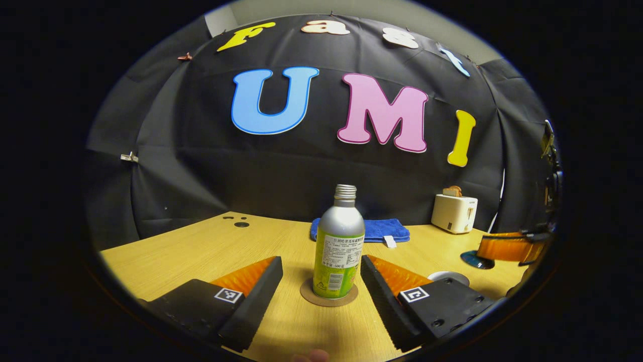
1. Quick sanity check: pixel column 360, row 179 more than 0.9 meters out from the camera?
No
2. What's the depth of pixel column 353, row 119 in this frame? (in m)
~0.491 meters
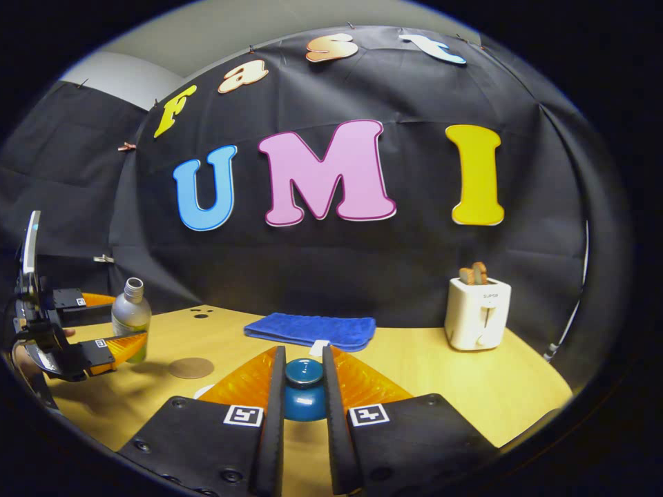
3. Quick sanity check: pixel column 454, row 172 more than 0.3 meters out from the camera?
Yes
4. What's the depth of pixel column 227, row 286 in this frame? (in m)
~0.783 meters
